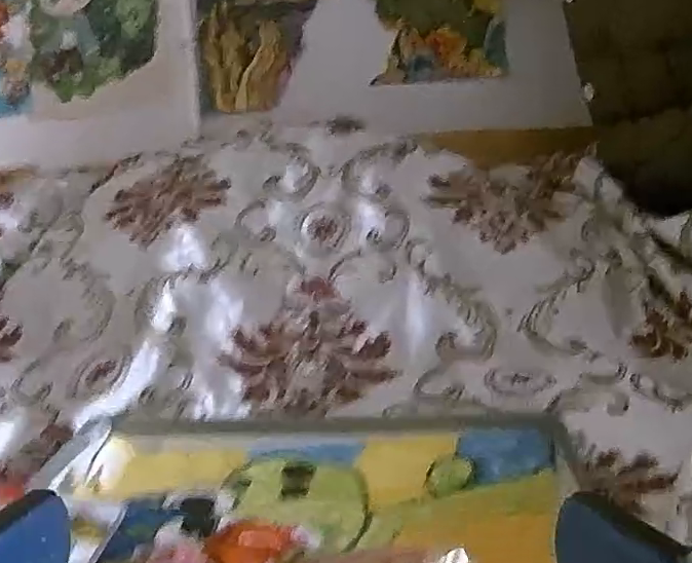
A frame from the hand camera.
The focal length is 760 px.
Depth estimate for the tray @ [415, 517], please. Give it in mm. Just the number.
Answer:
465
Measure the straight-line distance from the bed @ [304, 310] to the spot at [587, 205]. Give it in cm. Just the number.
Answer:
38.4
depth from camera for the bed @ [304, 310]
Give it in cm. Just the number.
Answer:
74.8
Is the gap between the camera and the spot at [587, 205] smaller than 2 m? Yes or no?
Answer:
yes
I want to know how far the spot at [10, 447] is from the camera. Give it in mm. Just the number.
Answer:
565
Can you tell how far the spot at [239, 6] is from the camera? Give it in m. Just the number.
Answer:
1.225
